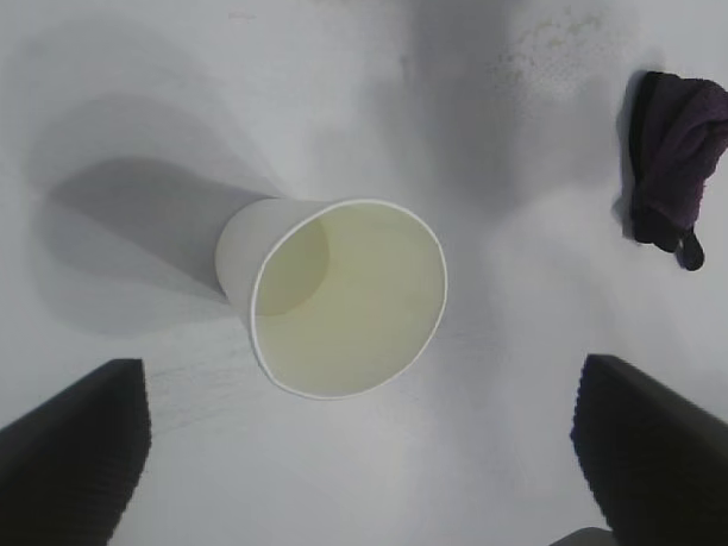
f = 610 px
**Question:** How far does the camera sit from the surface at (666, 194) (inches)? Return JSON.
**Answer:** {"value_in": 13.6}

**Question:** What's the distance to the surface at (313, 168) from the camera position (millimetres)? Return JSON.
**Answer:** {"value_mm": 259}

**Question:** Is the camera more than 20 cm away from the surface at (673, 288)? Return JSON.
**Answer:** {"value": true}

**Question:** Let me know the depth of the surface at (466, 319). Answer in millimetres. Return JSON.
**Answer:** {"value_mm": 317}

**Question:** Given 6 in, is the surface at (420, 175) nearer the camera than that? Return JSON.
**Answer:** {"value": false}

